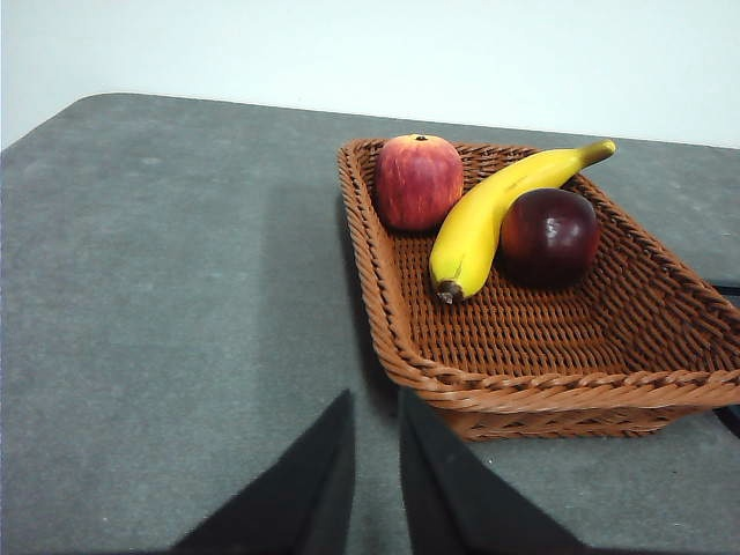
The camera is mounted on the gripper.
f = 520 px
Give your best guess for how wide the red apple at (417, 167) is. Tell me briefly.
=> roughly 6.6cm
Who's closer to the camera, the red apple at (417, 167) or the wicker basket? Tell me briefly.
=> The wicker basket, by the look of it.
